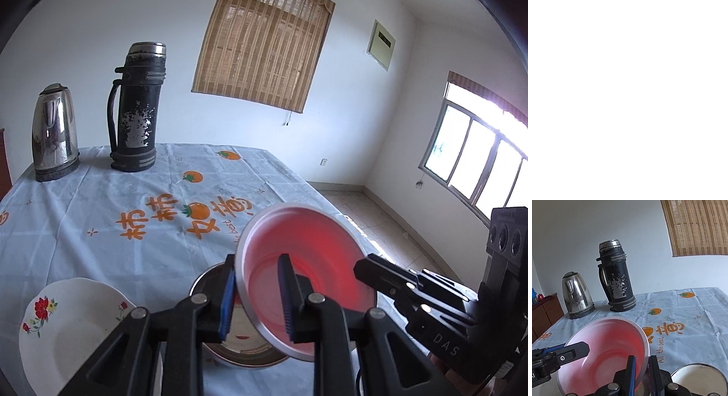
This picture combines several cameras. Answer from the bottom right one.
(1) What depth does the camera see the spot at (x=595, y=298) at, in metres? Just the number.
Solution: 2.225
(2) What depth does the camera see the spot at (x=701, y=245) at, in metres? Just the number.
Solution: 1.551
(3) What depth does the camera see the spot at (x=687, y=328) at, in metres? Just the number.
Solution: 0.391
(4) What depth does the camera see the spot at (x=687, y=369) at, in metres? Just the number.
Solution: 0.203
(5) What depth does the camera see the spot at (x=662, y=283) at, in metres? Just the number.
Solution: 1.848
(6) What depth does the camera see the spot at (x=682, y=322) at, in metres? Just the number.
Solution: 0.429
